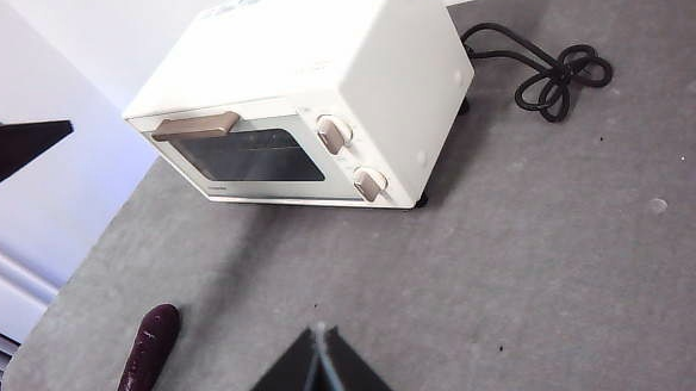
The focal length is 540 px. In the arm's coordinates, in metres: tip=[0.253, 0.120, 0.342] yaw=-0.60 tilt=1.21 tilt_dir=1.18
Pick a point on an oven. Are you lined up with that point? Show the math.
Oven: at (315, 95)
Where the gripper would land, going straight down: below the image
Error right in the image ~ -0.066 m
Error up in the image ~ 0.336 m
Image right, in the arm's axes = (cos(yaw), sin(yaw)) = (cos(-0.60), sin(-0.60)) = (0.825, -0.565)
Image up, in the arm's axes = (-sin(yaw), cos(yaw)) = (0.565, 0.825)
Move = error right * image right + error up * image up = -0.066 * (0.825, -0.565) + 0.336 * (0.565, 0.825) = (0.135, 0.314) m
New position = tip + move = (0.253, 0.120) + (0.135, 0.314) = (0.388, 0.434) m
Length of the move = sqrt(0.135**2 + 0.314**2) = 0.342 m
Lined up (within 0.02 m)? 0.342 >= 0.02, so no
